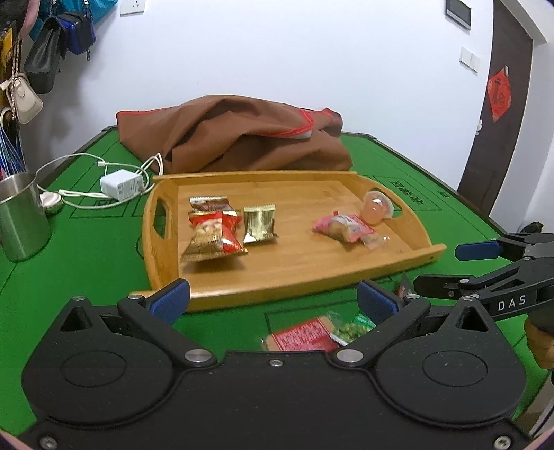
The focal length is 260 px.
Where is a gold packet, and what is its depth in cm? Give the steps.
Location: (260, 223)
Endpoints: (244, 224), (273, 223)
Apparent size = √((273 − 244)² + (224 − 223)²) = 29 px
Real size ≈ 3.5 cm
Distance = focal length × real size ÷ apparent size = 260 × 3.5 ÷ 29 = 31.4 cm
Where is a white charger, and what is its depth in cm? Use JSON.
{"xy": [121, 185], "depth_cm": 34.9}
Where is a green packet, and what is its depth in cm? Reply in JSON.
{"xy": [353, 327], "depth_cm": 19.9}
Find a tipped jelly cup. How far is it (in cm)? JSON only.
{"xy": [377, 208], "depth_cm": 36.1}
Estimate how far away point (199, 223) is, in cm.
26.4
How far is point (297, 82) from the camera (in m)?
0.825
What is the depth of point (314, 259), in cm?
29.0
